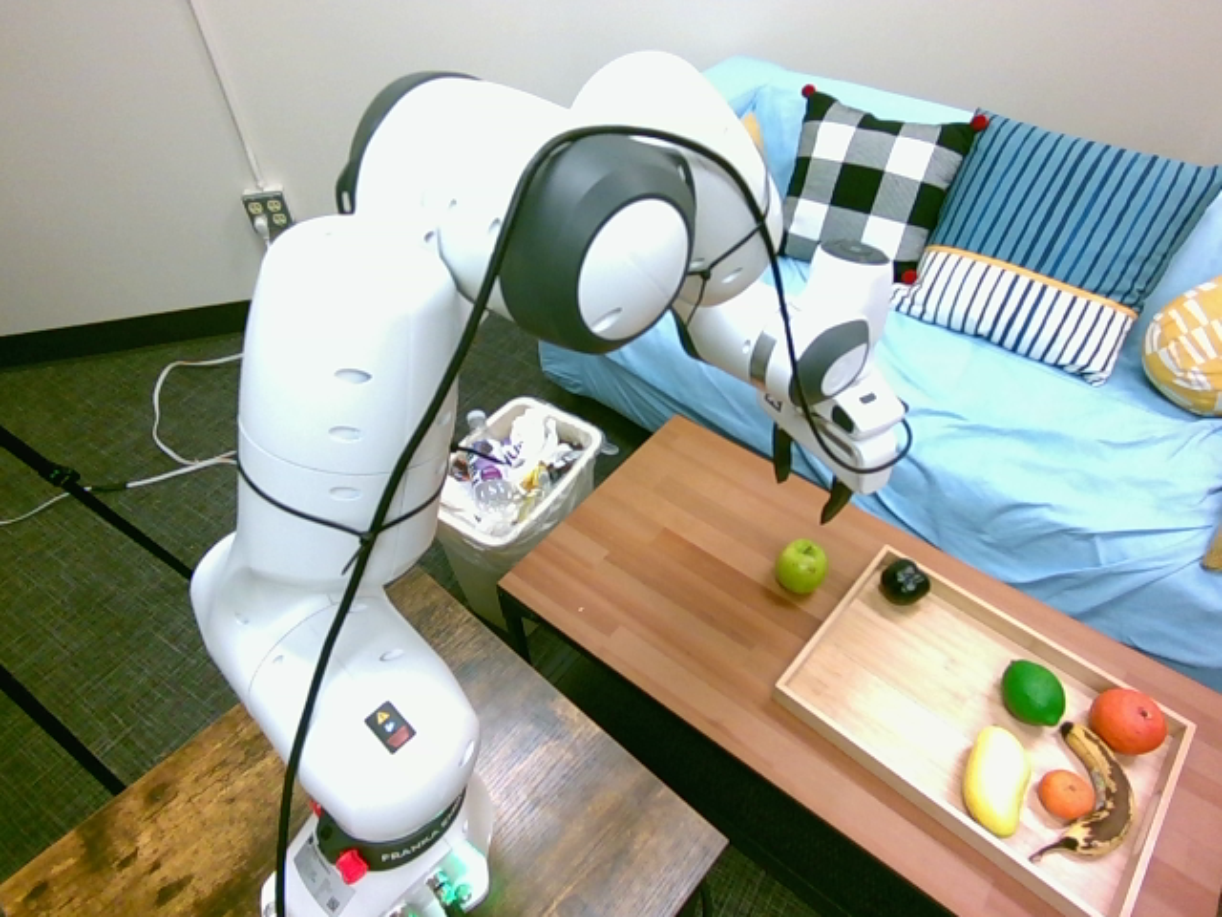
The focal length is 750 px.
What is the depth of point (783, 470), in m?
0.976
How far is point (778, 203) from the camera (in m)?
0.519
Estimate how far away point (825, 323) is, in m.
0.695
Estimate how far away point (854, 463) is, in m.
0.823
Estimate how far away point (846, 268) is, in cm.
71.2
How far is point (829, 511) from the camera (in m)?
0.907
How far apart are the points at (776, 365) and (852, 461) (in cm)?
18.5
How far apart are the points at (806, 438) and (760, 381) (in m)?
0.184
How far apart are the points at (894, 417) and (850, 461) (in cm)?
6.9
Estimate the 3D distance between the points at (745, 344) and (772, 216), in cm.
22.0
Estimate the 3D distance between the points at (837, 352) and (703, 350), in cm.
13.7
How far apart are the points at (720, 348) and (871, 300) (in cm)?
15.1
